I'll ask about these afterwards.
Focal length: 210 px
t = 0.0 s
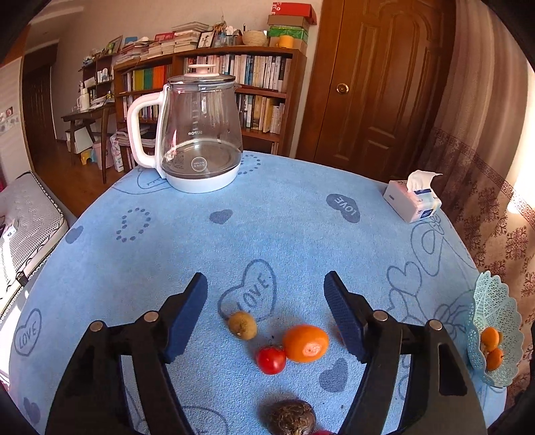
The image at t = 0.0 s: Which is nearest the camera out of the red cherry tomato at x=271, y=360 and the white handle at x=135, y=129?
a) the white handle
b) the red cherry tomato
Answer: b
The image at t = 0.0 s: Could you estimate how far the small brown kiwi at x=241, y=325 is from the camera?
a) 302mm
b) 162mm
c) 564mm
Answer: b
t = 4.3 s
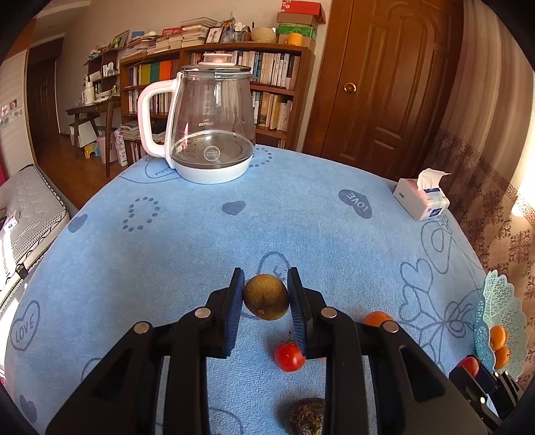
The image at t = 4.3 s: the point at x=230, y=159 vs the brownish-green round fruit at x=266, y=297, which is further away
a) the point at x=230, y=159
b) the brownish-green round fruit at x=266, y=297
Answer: a
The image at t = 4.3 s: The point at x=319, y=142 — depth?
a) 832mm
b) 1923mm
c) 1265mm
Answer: c
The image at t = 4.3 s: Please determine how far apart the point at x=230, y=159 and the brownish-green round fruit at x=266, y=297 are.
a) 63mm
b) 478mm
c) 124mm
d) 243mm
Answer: d
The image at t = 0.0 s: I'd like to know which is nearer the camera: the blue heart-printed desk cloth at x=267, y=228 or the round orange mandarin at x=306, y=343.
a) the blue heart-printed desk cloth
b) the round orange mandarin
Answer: b
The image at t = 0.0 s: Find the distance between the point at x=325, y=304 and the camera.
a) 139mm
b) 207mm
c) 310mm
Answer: b
